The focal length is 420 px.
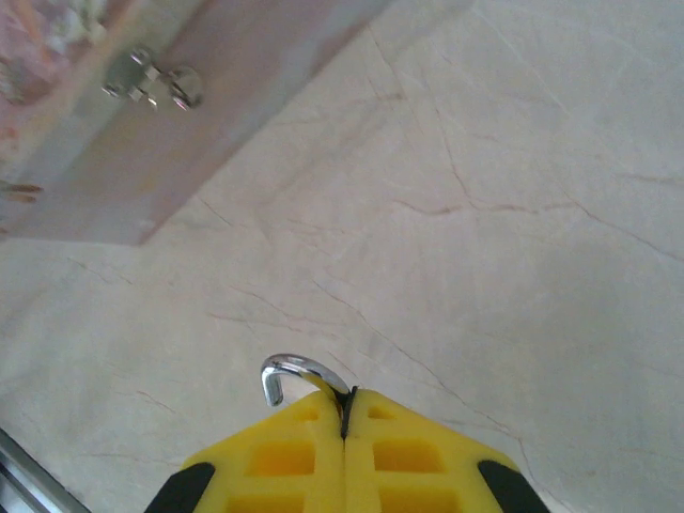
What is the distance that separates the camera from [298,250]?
201 millimetres

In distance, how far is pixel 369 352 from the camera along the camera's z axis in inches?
7.16

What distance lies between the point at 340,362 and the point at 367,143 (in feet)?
0.322

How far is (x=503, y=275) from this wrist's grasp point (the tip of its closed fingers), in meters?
0.093

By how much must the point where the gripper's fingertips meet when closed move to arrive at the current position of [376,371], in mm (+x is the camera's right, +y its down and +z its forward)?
(16, 13, 87)

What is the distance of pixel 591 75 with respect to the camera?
0.145m

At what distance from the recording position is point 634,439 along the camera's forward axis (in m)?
0.136

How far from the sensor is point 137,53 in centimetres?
14.2

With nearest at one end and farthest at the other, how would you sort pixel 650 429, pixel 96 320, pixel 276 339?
1. pixel 650 429
2. pixel 276 339
3. pixel 96 320

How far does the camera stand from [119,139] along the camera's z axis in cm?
17.2

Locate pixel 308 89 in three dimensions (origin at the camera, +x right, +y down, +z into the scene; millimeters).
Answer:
(-14, -81, 201)

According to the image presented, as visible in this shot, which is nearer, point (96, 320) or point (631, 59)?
point (631, 59)

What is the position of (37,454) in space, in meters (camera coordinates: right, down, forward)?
(-0.218, 0.144, 0.304)

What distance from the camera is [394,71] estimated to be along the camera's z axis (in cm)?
18.0

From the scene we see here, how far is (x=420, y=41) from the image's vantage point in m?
0.175

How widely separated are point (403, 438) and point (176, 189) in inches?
7.76

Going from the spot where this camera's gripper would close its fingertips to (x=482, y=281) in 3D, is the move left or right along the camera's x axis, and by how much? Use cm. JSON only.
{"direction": "right", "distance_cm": 5.4}

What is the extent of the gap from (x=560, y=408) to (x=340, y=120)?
14.7 cm

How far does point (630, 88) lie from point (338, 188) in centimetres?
11.4

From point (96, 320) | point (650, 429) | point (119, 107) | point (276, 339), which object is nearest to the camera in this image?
point (650, 429)

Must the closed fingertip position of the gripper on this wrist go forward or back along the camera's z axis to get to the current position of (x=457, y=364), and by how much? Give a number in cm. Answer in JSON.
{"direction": "forward", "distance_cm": 7.1}

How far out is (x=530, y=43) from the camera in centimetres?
15.5

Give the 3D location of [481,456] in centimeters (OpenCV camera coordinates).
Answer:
(2.2, 3.1, 6.4)

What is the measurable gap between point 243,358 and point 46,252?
0.650 feet

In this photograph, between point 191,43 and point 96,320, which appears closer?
point 191,43

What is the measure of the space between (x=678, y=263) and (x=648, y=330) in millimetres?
23

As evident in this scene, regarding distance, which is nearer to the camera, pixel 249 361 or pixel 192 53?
pixel 192 53
